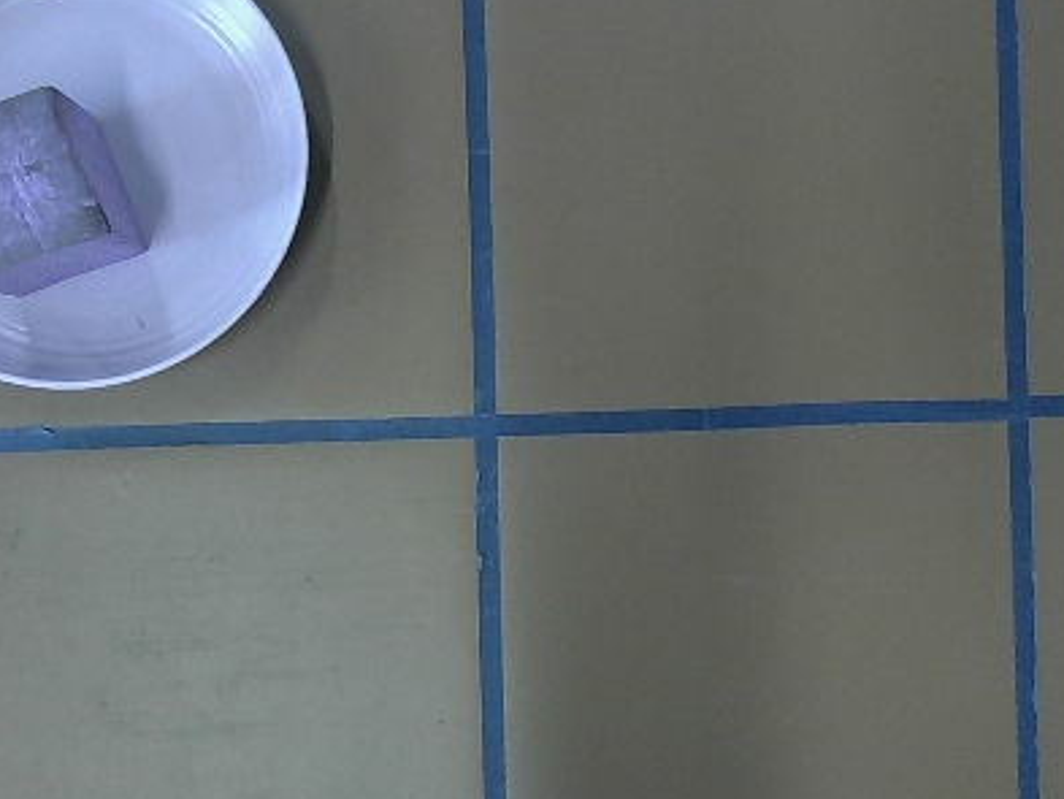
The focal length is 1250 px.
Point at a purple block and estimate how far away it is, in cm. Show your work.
Position in the image: (25, 169)
Endpoints: (0, 103), (61, 280)
Apparent size = √((61 − 0)² + (280 − 103)²) = 187 px
Physical size ≈ 7.2 cm
Depth = focal length × physical size / apparent size = 1250 × 7.2 / 187 = 48.1 cm
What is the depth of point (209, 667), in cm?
54.6
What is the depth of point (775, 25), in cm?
56.3
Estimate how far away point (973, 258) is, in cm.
56.5
